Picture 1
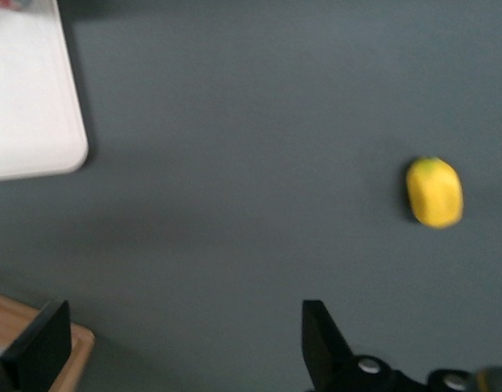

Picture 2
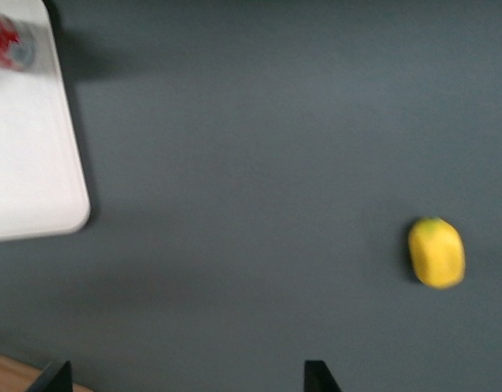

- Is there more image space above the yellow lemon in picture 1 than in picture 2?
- No.
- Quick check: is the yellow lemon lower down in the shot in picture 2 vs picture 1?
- Yes.
